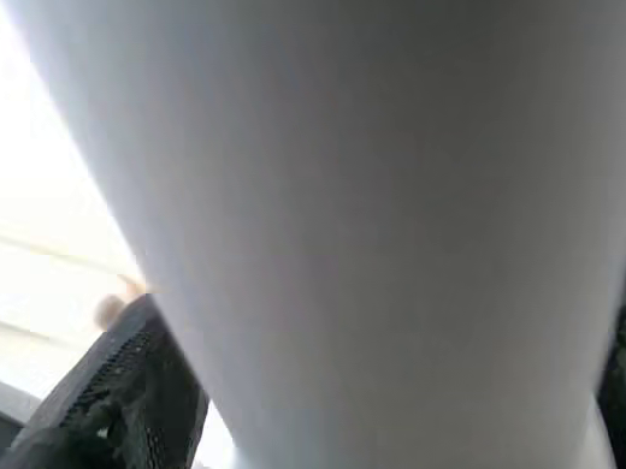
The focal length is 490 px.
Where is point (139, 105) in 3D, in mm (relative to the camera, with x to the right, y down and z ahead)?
(-19, -14, 53)

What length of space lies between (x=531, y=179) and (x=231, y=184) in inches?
1.22

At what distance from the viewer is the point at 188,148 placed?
52mm

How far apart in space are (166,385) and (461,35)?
0.191 feet

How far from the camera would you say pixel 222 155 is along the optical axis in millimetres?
50

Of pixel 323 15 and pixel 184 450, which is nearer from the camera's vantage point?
pixel 323 15

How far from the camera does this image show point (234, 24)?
4.4 cm

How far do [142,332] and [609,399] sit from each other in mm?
67

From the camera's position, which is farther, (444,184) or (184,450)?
(184,450)

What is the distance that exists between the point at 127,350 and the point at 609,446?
2.71 inches

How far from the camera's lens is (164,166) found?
0.05 meters

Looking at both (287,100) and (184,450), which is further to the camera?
(184,450)

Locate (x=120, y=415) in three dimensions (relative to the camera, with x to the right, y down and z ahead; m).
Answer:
(-0.024, 0.023, 0.063)

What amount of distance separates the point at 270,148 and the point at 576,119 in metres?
0.03

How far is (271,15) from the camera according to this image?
43mm

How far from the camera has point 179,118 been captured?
0.05m

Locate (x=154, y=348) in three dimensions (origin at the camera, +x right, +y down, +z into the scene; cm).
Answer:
(-2.2, 1.6, 6.8)

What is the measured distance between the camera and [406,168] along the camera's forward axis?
0.05m

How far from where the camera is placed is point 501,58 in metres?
0.04

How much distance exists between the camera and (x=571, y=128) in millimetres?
50
